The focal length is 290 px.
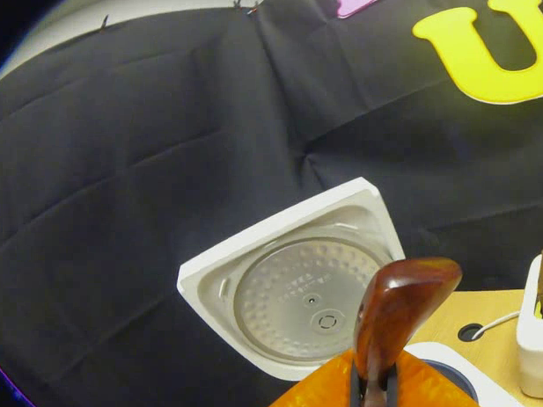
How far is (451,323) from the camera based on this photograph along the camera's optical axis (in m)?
0.460

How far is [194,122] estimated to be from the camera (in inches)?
38.22

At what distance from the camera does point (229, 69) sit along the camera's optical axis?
38.16 inches

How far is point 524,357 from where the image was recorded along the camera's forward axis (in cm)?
17.4

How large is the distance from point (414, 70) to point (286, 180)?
22.81 inches

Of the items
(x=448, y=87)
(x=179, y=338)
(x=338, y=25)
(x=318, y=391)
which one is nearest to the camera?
(x=318, y=391)

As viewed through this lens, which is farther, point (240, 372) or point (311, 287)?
point (240, 372)

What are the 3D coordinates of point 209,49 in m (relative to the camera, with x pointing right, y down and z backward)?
(-0.315, -0.686, -0.965)

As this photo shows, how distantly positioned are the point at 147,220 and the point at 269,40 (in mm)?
786

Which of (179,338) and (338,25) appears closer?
(338,25)

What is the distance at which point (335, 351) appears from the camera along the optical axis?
29.9cm

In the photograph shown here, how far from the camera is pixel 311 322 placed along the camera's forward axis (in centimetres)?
29.3

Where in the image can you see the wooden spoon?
(393,322)

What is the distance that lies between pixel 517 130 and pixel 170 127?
1020mm

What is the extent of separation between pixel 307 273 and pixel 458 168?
52.3 centimetres

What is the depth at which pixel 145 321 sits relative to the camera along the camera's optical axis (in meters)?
0.854

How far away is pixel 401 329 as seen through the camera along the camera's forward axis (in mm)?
79

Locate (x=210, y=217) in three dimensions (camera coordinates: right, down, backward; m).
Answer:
(-0.218, 0.051, -0.989)
